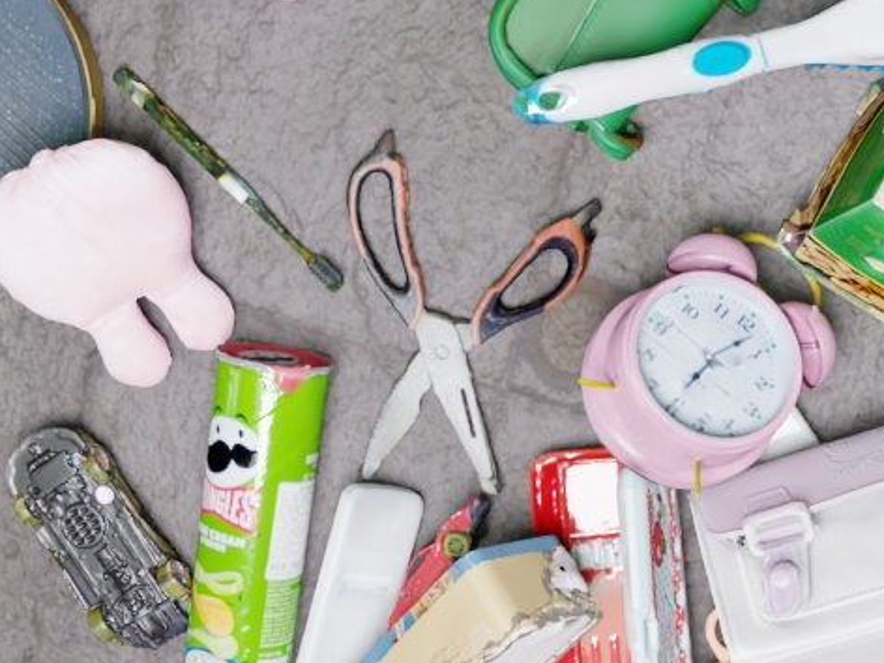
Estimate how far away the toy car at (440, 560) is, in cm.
105.6
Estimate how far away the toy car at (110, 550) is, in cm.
109.1
